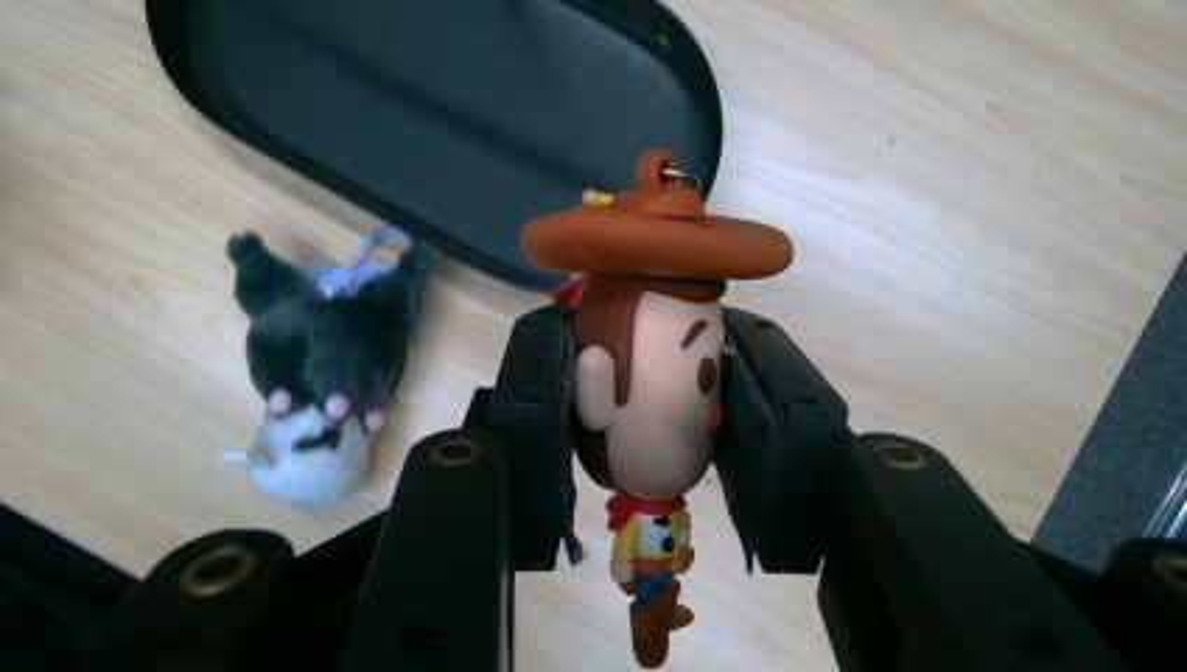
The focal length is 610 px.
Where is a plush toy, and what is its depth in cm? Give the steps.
Position in the image: (331, 315)
Edges: (327, 502), (330, 267)
Size in the image = √((330 - 327)² + (502 - 267)²) = 235 px
Physical size ≈ 11.3 cm
Depth = focal length · physical size / size in the image = 610 · 11.3 / 235 = 29.3 cm
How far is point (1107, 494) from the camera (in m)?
0.971
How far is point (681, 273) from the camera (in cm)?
8.6
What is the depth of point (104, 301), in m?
0.323
